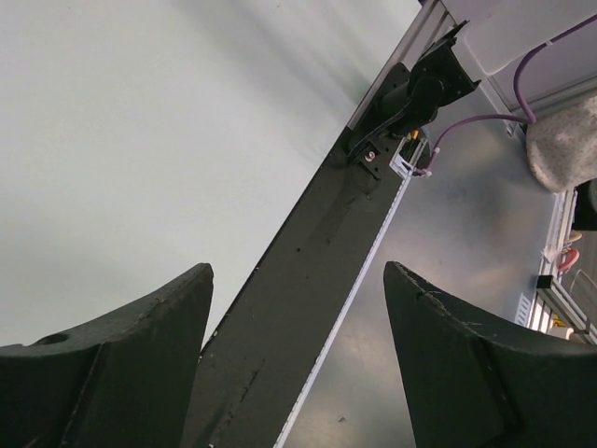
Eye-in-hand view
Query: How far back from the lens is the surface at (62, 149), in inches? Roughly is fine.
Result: In this image, the depth of the surface at (62, 149) is roughly 12in.
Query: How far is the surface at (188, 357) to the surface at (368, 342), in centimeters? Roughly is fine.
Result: The straight-line distance between the surface at (188, 357) and the surface at (368, 342) is 37cm.
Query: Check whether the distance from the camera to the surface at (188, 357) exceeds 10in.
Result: No.
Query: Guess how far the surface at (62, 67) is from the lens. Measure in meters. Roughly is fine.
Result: The range from the camera to the surface at (62, 67) is 0.32m.
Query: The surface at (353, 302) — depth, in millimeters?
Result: In this image, the depth of the surface at (353, 302) is roughly 451mm.
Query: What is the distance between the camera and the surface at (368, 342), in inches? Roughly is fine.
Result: The camera sees the surface at (368, 342) at a depth of 18in.
